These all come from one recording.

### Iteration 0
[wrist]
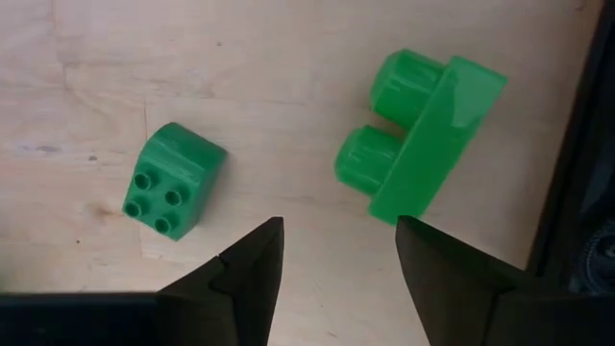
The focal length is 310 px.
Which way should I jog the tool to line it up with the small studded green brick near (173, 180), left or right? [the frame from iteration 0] Left

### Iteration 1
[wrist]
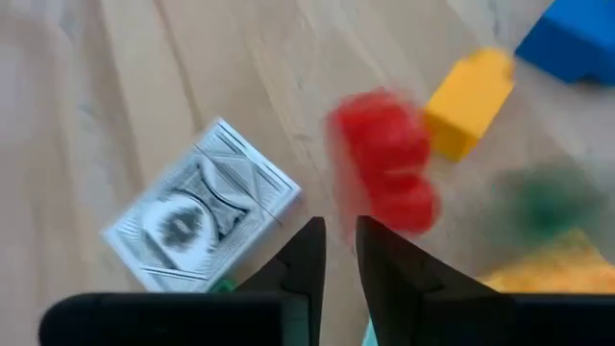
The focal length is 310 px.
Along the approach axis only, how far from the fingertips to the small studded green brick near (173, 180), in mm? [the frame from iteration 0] 42 mm
